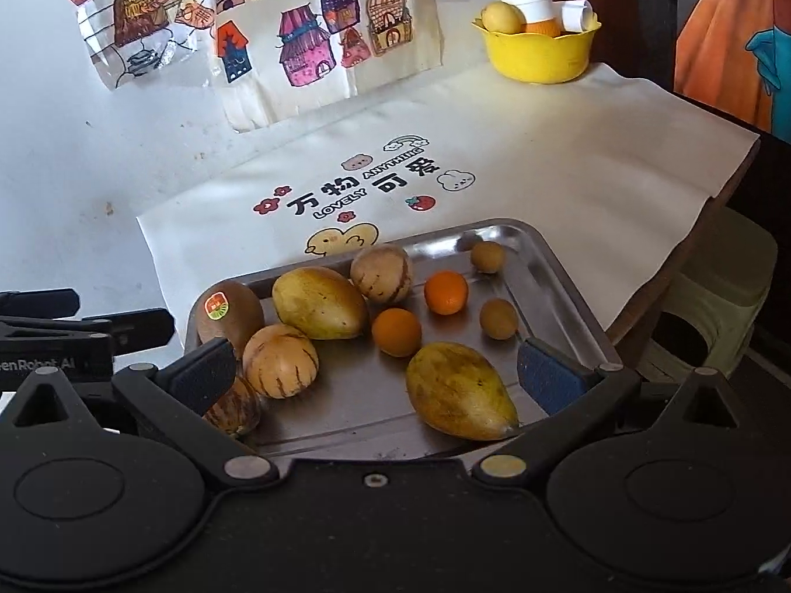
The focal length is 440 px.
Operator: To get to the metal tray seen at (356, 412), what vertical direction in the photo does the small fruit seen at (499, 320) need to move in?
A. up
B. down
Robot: B
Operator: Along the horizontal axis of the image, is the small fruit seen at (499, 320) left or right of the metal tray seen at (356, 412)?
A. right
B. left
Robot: A
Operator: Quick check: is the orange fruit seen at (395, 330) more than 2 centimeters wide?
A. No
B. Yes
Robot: B
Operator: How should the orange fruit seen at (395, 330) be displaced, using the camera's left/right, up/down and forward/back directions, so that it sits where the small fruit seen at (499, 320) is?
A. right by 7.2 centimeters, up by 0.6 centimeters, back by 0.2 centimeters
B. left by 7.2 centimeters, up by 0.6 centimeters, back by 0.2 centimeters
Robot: A
